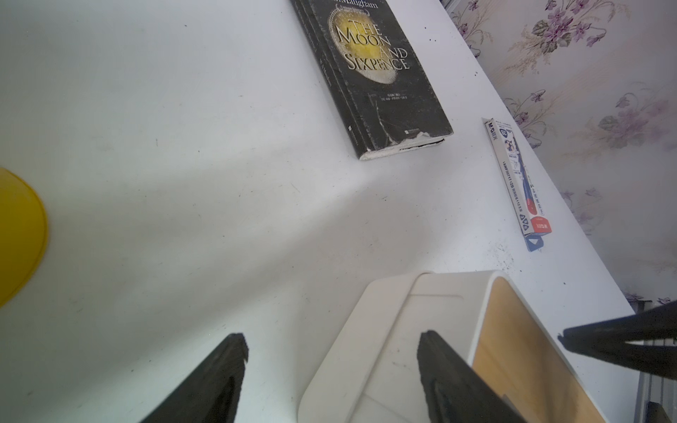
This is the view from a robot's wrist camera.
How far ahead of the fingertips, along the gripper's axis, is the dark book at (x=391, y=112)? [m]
Only counting the approach direction, the dark book at (x=391, y=112) is forward of the fingertip plane by 0.228 m.
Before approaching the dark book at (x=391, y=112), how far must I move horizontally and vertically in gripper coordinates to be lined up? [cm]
Aligning the claw with the dark book at (x=391, y=112) in the end effector's frame takes 6.6 cm right and 5.8 cm up.
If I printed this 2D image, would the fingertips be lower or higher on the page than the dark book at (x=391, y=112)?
The fingertips are lower in the 2D image.
